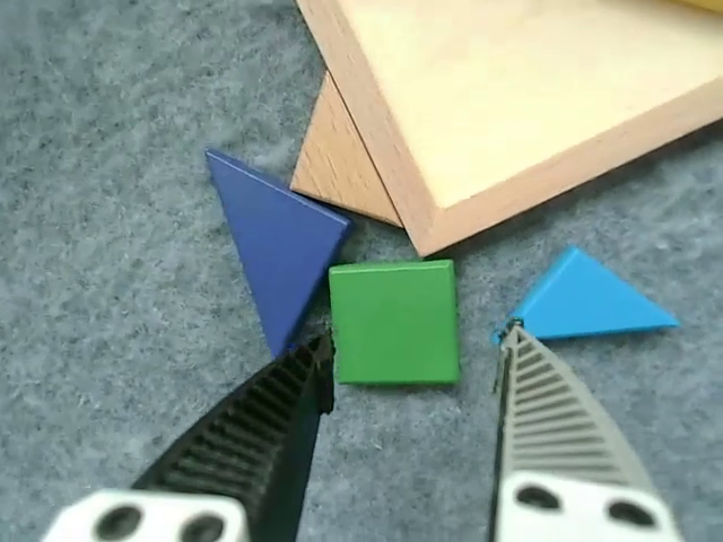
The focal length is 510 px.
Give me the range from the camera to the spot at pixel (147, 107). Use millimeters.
158 mm
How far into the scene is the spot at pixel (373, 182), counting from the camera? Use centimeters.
14.1 cm
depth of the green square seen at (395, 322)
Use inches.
5.6 in
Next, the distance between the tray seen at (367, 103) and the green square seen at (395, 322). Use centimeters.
6.1 cm
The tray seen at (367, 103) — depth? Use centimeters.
13.9 cm
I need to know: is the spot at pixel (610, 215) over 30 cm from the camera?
no
